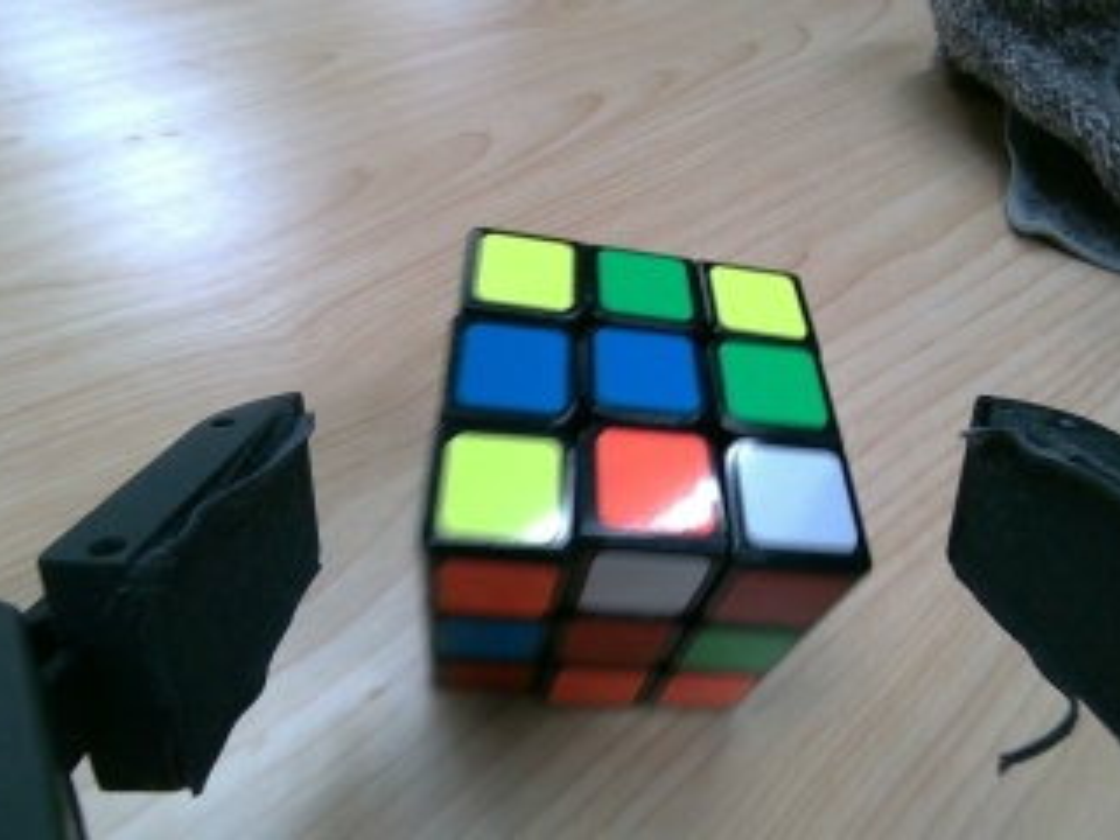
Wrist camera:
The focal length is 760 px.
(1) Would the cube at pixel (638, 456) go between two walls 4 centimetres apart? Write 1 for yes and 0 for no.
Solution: 0
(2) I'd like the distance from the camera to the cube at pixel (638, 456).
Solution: 8.9 centimetres
